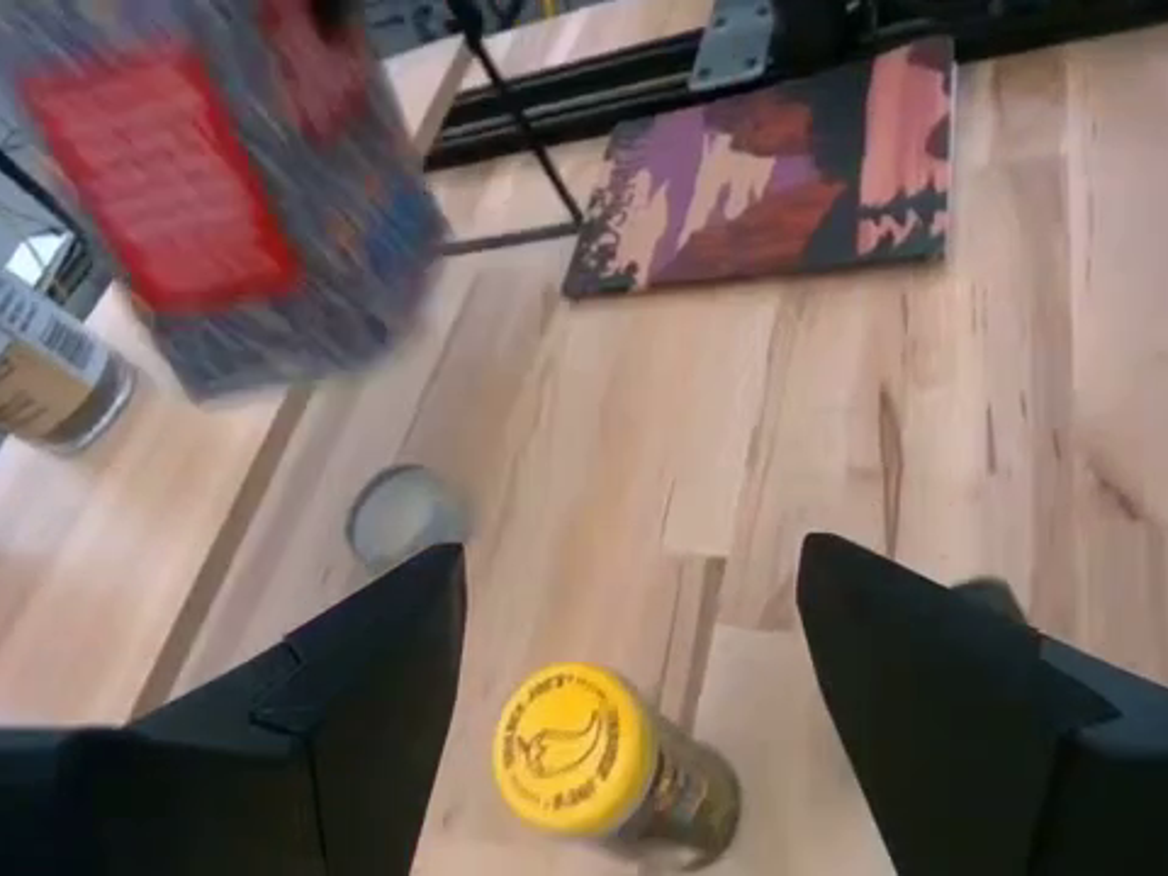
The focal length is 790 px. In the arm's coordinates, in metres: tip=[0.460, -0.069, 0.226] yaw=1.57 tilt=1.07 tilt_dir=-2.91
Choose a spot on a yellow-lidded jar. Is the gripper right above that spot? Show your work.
Yellow-lidded jar: pixel (585, 760)
Spot straight below the gripper: (847, 872)
Offset right in the picture ≈ -0.055 m
Offset up in the picture ≈ 0.016 m
Picture right, in the arm's axes = (cos(yaw), sin(yaw)) = (cos(1.57), sin(1.57)) = (0.001, 1.000)
Picture up, in the arm's axes = (-sin(yaw), cos(yaw)) = (-1.000, 0.001)
Move = offset right · picture right + offset up · picture up = -0.055 · (0.001, 1.000) + 0.016 · (-1.000, 0.001) = (-0.016, -0.055) m
Target = tip + move = (0.460, -0.069) + (-0.016, -0.055) = (0.444, -0.124) m
Length of the move = √((-0.016)² + (-0.055)²) = 0.057 m
Lined up (within 0.02 m)? 0.057 ≥ 0.02, so no
